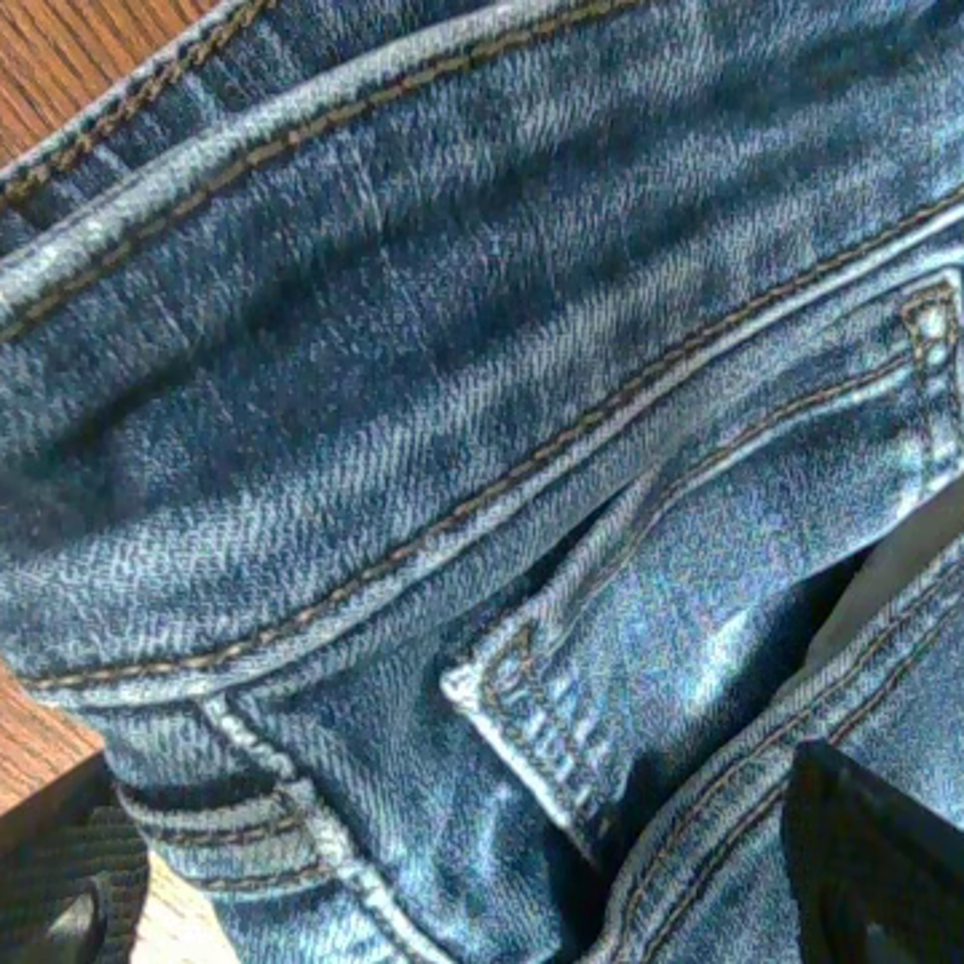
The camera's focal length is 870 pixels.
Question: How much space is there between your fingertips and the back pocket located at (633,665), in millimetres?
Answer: 26

